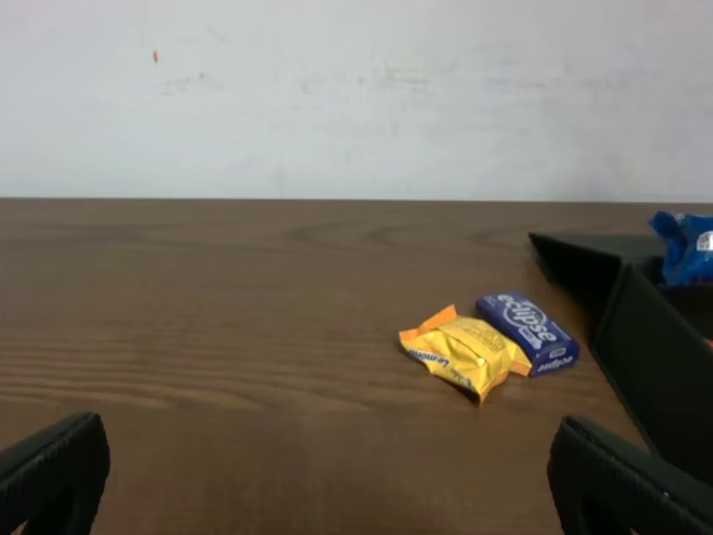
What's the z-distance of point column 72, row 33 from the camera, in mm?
505 millimeters.
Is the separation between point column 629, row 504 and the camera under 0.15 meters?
Yes.
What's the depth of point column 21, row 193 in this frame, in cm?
60.1 centimeters.
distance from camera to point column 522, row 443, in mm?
302 millimeters.
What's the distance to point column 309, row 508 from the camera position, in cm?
25.7 centimeters.
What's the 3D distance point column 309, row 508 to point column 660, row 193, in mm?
599 millimeters.
